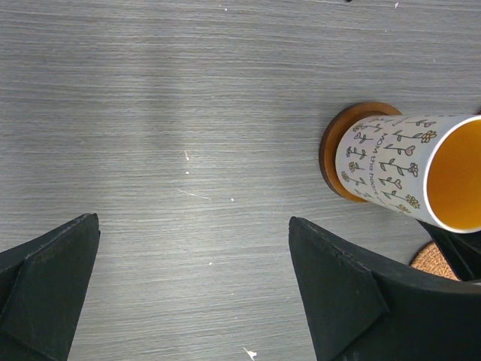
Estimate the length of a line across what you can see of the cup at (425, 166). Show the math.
Actual size ≈ 8.1 cm
Endpoints: (425, 116), (425, 222)
Size in the image = 222 − 116 = 106 px
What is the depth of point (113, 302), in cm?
34.0
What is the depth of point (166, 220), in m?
0.335
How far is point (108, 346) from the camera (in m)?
0.348
